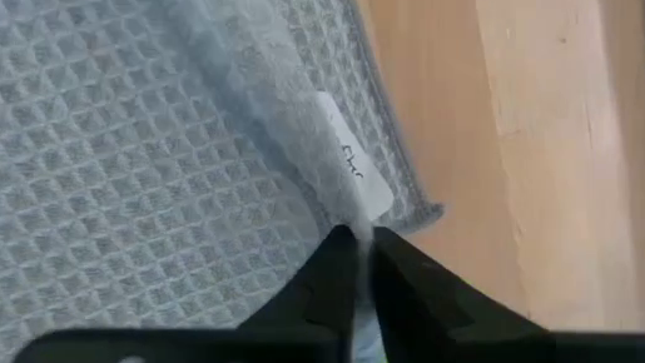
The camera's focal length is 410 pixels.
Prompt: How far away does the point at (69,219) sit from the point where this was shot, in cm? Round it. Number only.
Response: 12

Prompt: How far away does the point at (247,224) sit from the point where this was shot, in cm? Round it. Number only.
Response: 13

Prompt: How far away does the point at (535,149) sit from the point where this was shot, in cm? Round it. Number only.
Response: 18

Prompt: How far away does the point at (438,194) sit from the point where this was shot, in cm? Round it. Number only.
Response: 17

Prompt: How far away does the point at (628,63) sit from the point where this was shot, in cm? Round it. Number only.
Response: 20

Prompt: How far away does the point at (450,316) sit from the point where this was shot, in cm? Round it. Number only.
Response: 6

